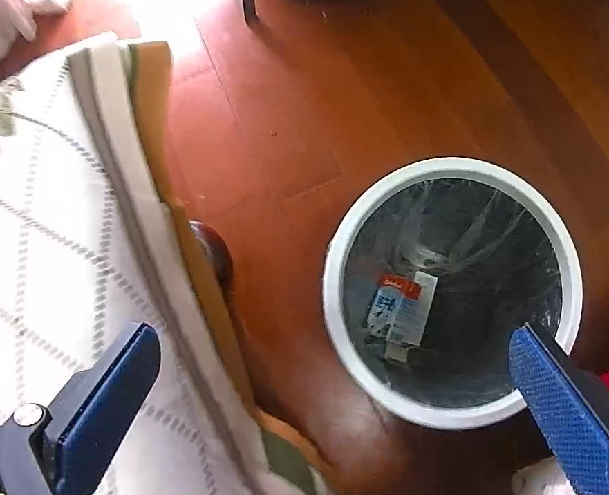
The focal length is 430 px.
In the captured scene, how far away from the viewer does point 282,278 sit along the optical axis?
2.123ft

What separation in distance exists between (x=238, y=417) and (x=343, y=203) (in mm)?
453

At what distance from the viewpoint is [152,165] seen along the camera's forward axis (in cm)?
32.9

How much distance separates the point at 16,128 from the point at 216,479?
25.5 cm

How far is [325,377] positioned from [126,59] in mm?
495

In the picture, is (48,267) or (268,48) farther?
(268,48)

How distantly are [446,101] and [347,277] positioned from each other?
469 mm

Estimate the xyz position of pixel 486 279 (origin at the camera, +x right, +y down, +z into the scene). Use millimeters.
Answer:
(229, 44, 499)

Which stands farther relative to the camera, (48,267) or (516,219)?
(516,219)

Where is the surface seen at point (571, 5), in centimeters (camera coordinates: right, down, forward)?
(64.7, -57.3, 75.1)

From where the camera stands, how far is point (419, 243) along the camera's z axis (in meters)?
0.533

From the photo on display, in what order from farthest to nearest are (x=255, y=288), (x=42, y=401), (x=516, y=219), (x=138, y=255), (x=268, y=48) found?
(x=268, y=48) > (x=255, y=288) > (x=516, y=219) > (x=138, y=255) > (x=42, y=401)

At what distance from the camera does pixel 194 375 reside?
0.238 metres

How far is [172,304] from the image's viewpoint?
0.841 feet

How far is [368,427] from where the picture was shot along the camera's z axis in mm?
587

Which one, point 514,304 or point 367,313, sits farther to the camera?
point 367,313

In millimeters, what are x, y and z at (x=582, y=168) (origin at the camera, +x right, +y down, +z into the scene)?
(518, -136, 657)

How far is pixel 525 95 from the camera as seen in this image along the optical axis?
2.291ft

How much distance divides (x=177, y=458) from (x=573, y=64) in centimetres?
96.0

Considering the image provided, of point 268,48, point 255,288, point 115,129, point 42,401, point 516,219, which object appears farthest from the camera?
point 268,48

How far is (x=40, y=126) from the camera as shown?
23.6 centimetres

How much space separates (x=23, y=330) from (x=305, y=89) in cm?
64.0

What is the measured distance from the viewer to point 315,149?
69.5 centimetres
